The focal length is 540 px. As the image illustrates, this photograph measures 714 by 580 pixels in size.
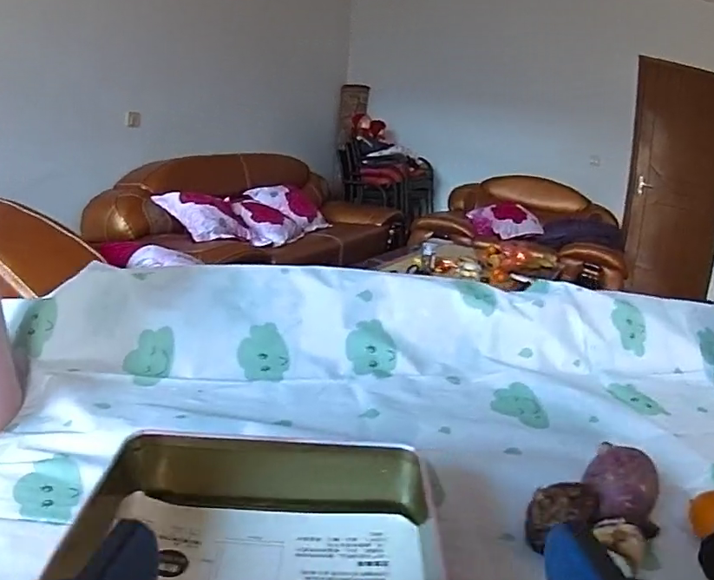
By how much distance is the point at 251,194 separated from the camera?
10.325ft

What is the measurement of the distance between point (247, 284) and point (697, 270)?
4.494 metres

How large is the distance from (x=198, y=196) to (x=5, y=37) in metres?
1.320

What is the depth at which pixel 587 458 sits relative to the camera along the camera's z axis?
0.332 metres

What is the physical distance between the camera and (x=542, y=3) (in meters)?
3.970

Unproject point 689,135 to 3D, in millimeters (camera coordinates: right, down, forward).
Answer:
(2740, -1416, 3696)

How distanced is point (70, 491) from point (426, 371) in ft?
0.983

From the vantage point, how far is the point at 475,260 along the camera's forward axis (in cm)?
235.2

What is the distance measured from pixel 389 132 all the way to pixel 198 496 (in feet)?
15.658

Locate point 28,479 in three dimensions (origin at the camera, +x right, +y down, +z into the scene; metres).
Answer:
(-0.196, 0.104, 0.256)

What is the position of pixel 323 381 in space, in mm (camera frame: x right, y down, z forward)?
(-27, 74, 423)

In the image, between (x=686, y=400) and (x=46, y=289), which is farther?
(x=46, y=289)

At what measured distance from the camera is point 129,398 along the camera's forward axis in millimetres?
360

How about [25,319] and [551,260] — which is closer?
[25,319]

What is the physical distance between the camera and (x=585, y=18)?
151.67 inches

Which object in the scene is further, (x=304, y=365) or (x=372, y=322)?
(x=372, y=322)

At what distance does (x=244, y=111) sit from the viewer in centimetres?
362.2

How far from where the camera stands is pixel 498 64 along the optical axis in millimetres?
4244

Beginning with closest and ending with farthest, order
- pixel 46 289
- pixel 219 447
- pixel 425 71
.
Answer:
pixel 219 447
pixel 46 289
pixel 425 71

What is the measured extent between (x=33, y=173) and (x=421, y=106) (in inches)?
132.44

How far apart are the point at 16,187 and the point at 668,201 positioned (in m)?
4.540

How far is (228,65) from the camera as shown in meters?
3.376

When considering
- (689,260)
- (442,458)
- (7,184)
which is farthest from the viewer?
(689,260)
